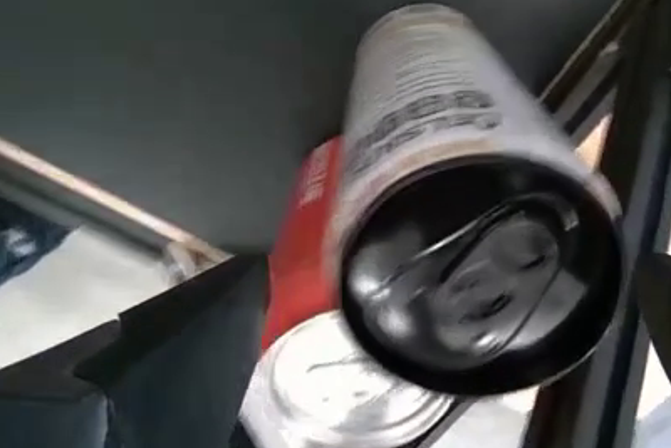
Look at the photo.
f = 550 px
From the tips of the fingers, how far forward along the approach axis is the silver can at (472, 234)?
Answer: 0.2 in.
